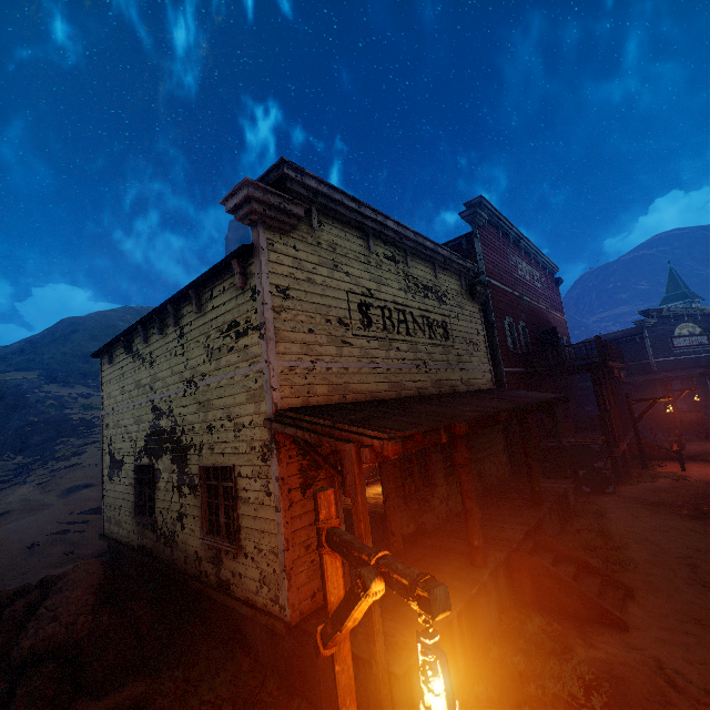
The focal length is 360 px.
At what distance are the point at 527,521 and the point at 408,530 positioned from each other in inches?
115

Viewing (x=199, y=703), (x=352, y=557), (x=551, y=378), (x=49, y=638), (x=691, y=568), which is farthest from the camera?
(x=551, y=378)

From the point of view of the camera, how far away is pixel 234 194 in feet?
20.6

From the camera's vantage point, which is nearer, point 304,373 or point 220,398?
point 304,373

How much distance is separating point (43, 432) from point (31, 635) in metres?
27.8

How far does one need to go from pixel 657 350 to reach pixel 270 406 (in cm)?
3200

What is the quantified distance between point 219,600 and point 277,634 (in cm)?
153

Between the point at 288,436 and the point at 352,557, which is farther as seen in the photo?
the point at 288,436

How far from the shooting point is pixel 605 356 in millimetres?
15711

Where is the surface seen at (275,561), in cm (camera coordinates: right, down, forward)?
(-127, 332, 570)

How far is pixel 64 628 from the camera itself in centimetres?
593

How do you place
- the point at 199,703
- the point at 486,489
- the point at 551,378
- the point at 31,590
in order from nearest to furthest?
the point at 199,703
the point at 31,590
the point at 486,489
the point at 551,378

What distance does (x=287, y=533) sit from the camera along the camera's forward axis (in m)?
5.62

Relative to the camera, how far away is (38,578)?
1138cm

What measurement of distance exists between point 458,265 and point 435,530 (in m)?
8.57

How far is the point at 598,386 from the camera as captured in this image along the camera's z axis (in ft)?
50.1

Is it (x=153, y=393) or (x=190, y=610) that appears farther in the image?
(x=153, y=393)

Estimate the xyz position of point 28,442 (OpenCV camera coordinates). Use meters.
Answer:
(-23.83, 6.35, 25.89)

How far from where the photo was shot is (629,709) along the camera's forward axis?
4.46 meters

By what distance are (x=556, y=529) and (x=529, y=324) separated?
1220cm

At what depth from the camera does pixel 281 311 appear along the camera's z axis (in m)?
6.43

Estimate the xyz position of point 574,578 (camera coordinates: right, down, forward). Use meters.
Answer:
(4.50, 4.59, 7.29)

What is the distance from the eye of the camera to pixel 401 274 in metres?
9.84
